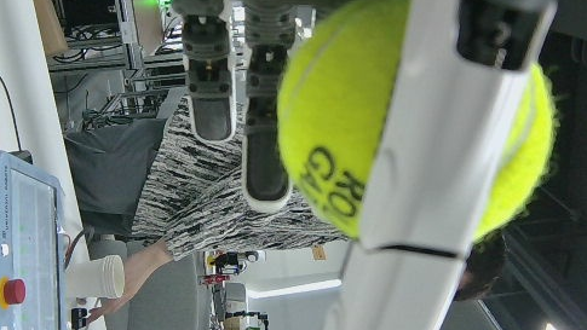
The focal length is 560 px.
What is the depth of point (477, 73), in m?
0.075
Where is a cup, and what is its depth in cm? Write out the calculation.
Pixel: (98, 277)
Edge pixels: (95, 260), (95, 296)
Size in the image = 296 − 260 = 36 px
Real size ≈ 6.8 cm
Depth = focal length × real size / size in the image = 560 × 6.8 / 36 = 105.8 cm
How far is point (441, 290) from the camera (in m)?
0.088
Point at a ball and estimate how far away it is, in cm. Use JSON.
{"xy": [335, 92], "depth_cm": 9.5}
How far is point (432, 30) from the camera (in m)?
0.076
